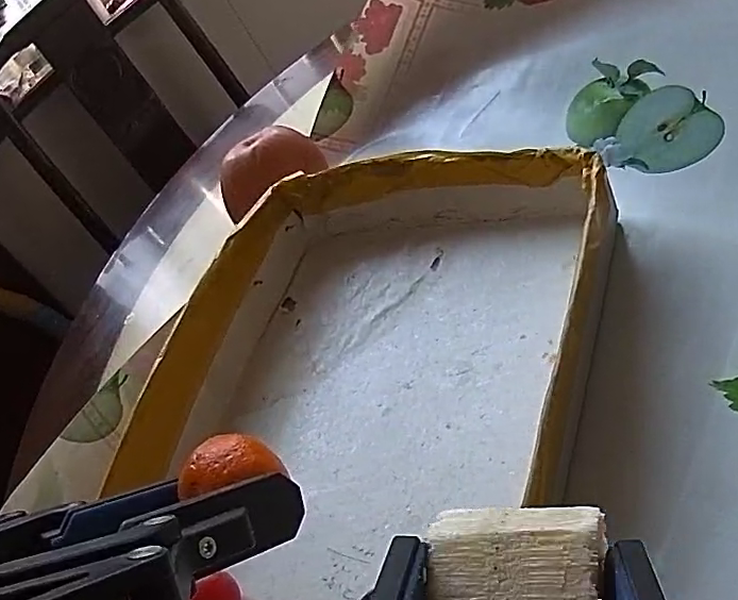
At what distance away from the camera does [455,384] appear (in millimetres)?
271

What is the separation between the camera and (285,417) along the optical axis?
0.31 meters

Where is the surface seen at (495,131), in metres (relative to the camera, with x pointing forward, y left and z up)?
(0.377, -0.072, 0.101)

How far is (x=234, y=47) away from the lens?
4.180 ft

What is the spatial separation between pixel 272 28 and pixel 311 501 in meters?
1.24

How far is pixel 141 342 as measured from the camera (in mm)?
505

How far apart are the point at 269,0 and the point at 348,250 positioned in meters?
1.11

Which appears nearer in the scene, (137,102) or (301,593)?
(301,593)

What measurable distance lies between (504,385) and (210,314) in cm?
15.8

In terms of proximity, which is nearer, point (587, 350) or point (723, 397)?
point (723, 397)

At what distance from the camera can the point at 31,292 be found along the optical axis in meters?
1.22

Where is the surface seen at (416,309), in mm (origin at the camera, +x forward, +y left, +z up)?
(313, -23, -4)

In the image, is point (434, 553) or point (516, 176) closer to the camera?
point (434, 553)

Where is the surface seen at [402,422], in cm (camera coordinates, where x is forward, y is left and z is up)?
(27.1, -1.4, -5.1)

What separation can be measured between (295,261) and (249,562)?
6.86 inches

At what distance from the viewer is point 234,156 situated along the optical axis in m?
0.40

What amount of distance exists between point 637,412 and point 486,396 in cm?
6.2

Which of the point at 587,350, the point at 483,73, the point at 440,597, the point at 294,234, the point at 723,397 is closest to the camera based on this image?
the point at 440,597

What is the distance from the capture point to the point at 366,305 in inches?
13.00

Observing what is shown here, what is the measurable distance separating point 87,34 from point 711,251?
1146mm

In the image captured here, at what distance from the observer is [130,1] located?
112.2cm

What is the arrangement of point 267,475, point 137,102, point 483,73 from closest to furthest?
point 267,475, point 483,73, point 137,102

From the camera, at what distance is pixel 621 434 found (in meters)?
0.22
